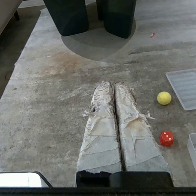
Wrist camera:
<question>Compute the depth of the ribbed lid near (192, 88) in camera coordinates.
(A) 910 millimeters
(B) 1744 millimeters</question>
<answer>A</answer>
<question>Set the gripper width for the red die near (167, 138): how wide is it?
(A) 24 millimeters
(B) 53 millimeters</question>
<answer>B</answer>
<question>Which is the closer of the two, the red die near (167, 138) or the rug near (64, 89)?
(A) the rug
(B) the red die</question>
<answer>B</answer>
